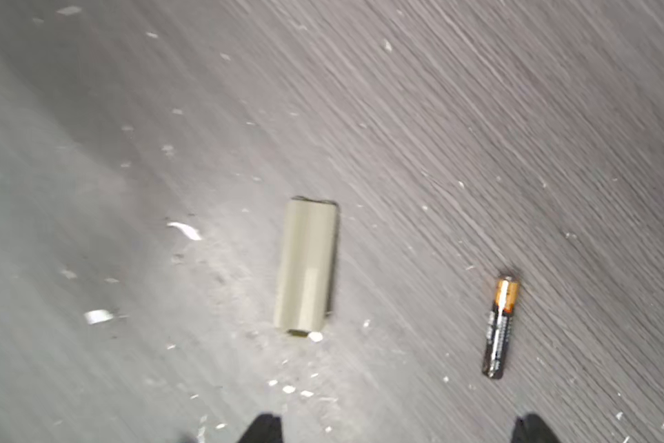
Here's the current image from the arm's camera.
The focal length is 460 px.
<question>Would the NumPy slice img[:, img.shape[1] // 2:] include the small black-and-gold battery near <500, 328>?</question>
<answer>yes</answer>
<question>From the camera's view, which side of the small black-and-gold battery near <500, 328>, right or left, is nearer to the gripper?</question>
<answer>left</answer>
